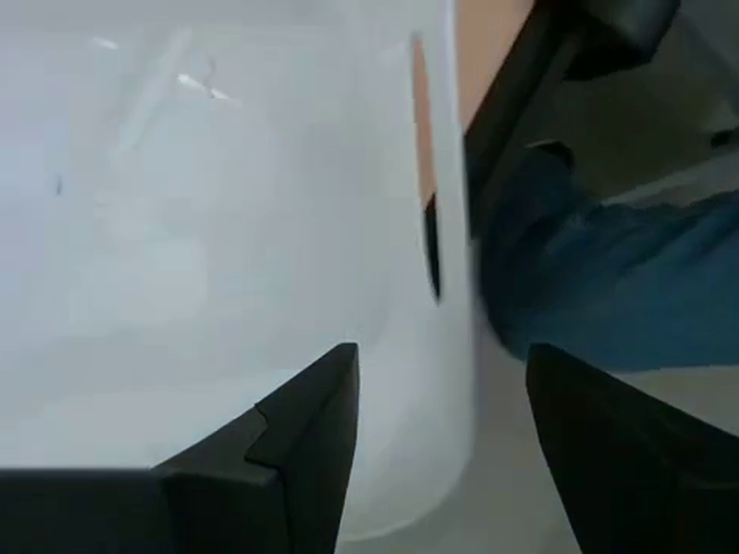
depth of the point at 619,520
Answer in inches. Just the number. 2.7
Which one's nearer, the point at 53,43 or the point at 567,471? point at 567,471
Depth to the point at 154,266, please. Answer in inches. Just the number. 7.0
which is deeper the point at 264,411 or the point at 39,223 point at 39,223
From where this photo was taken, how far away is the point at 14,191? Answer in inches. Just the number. 6.6
